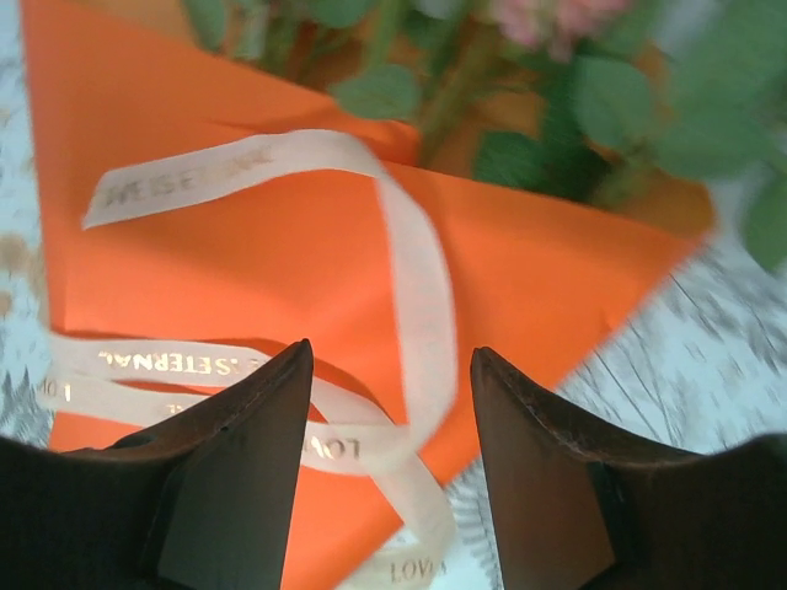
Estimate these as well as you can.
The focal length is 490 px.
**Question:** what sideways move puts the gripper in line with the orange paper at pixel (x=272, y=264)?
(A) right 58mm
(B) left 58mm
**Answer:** (B)

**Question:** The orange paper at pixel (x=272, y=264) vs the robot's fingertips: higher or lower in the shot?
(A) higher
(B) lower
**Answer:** (A)

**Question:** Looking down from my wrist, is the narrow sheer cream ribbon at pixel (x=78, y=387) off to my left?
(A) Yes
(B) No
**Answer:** (A)

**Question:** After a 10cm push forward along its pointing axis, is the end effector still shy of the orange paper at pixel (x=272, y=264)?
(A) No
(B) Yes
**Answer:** (A)

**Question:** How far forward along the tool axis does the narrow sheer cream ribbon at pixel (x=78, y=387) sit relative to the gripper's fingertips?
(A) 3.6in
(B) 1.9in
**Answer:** (B)

